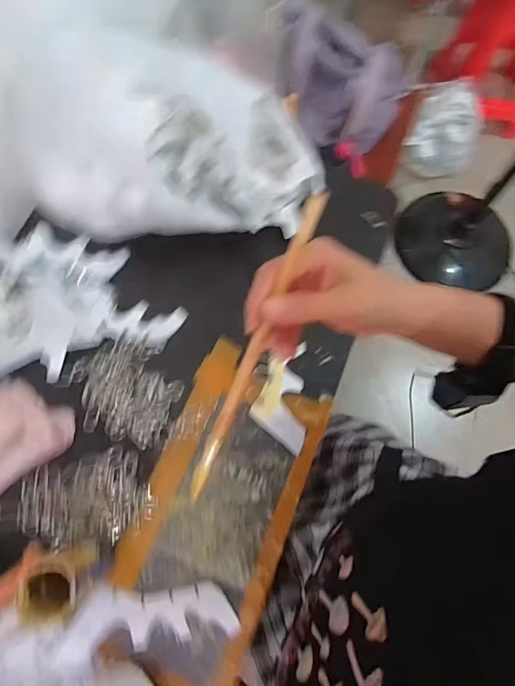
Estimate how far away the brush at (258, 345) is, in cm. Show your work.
Edge pixels: (323, 192), (195, 500)
True size parallel to the image plane ≈ 25.3 cm
Size in pixels = √((323 − 195)² + (500 − 192)²) = 334 px
Focal length ≈ 410 px
Depth = focal length × true size ÷ size in pixels = 410 × 25.3 ÷ 334 = 31.1 cm
